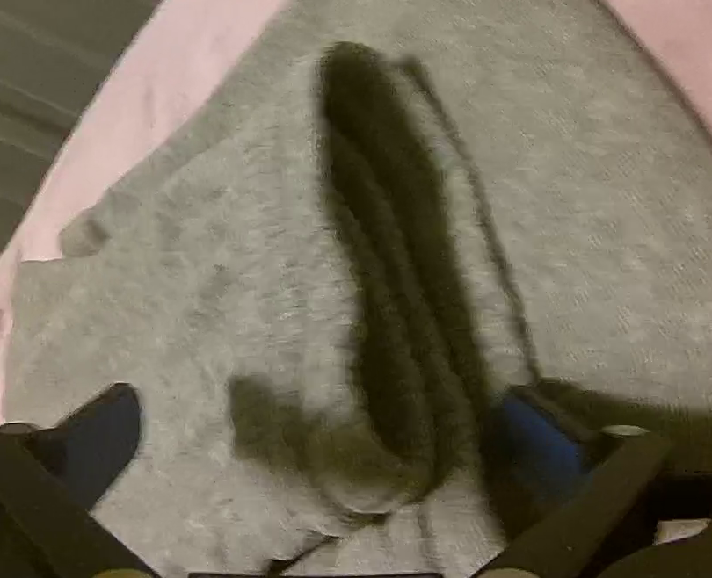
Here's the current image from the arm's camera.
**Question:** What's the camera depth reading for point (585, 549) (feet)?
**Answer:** 0.2 feet.

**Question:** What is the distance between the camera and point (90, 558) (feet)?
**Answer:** 0.2 feet.

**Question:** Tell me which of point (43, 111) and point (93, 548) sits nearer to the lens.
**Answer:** Point (93, 548).

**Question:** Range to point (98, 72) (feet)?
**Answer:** 4.0 feet.

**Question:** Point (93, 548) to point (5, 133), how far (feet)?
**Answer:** 4.6 feet.

